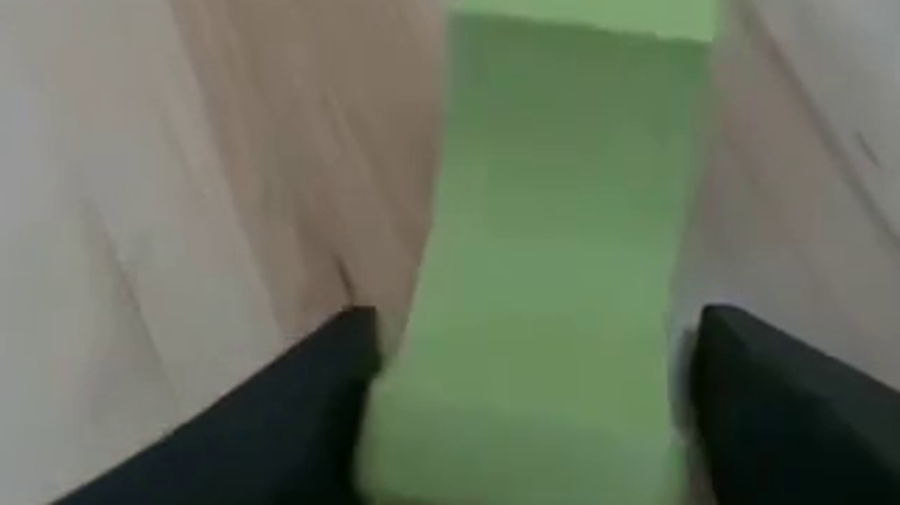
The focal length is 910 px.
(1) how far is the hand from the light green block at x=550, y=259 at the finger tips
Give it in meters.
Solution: 0.014 meters
